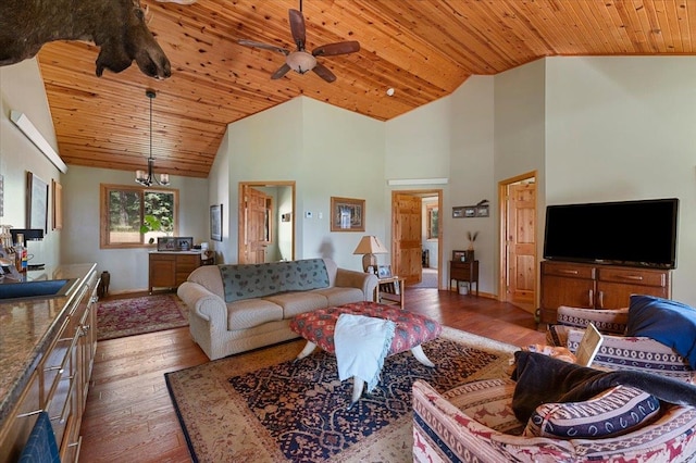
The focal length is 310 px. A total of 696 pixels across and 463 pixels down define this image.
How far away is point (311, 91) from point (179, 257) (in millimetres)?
3753

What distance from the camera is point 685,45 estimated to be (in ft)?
10.5

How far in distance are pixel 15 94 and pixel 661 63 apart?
642 centimetres

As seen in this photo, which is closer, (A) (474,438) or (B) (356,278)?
(A) (474,438)

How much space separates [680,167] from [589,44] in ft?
5.50

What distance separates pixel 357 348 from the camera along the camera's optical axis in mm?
2131

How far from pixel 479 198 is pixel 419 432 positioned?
4.95m

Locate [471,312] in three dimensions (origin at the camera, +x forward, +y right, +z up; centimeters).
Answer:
(441, 173, -114)

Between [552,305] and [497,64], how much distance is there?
358 cm

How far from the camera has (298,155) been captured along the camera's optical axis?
5.05 m

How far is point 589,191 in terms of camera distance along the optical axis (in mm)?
3820

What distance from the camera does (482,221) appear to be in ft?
17.9

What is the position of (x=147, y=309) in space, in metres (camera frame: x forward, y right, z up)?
(4.60, -2.93, -1.14)

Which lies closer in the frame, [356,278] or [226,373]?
[226,373]

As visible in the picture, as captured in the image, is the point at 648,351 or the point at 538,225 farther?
the point at 538,225

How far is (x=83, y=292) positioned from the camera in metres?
1.87

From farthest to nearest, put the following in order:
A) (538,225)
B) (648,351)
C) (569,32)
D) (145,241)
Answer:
(145,241)
(538,225)
(569,32)
(648,351)

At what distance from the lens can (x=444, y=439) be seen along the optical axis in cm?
102

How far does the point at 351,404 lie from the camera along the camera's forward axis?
2104mm

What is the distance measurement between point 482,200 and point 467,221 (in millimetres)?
456

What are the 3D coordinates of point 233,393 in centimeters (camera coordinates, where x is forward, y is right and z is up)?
(224, -82, -116)

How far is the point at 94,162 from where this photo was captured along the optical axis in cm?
561

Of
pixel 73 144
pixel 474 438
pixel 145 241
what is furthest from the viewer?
pixel 145 241
